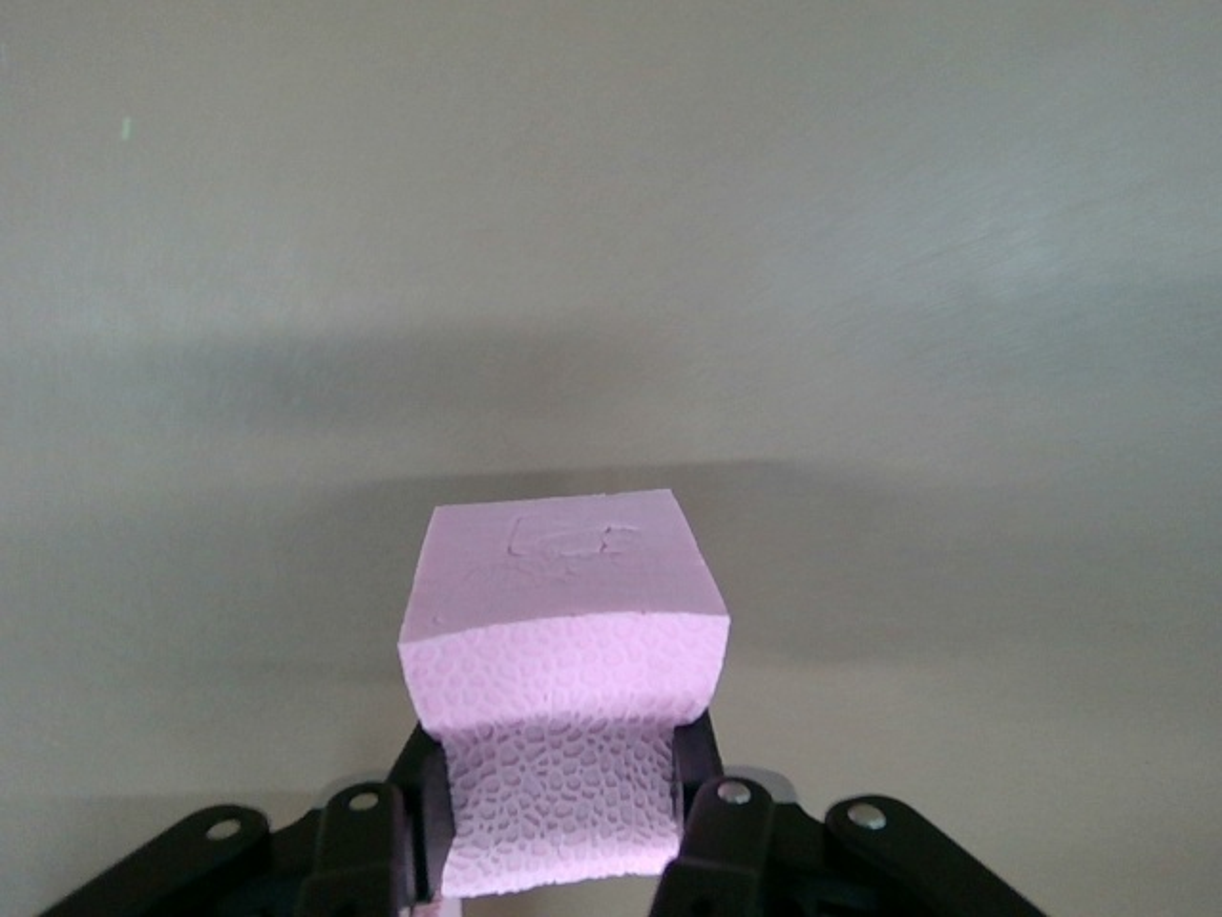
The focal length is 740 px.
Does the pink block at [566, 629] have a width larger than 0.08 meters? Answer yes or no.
No.
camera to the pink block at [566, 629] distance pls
In camera coordinates, the pink block at [566, 629] has a depth of 12.9 centimeters.
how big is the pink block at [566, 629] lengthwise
A ruler laid along the pink block at [566, 629] would read about 7.9 centimeters.
